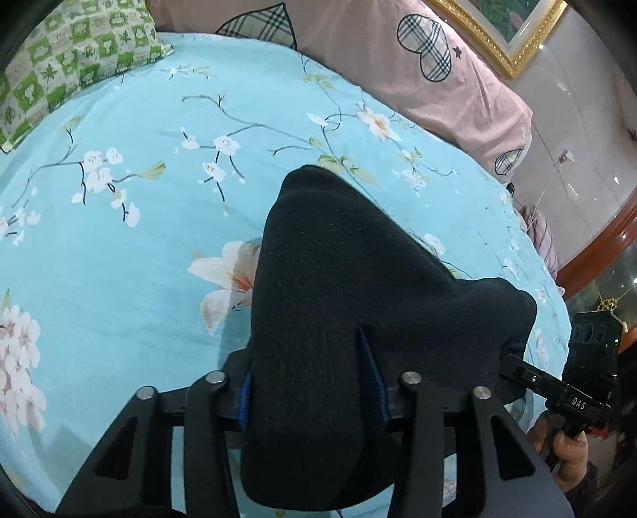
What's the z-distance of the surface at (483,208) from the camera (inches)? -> 16.6 inches
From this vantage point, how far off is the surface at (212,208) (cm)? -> 16.0 centimetres
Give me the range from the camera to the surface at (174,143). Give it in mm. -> 174 millimetres
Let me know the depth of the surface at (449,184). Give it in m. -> 0.396 metres
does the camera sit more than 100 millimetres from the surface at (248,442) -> no
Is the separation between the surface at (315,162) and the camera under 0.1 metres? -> no
